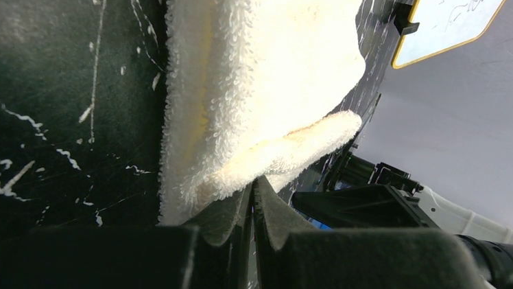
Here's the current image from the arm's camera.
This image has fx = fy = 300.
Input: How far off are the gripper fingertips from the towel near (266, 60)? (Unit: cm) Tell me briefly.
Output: Measured from the fingertips, the towel near (266, 60) is 6.4 cm away.
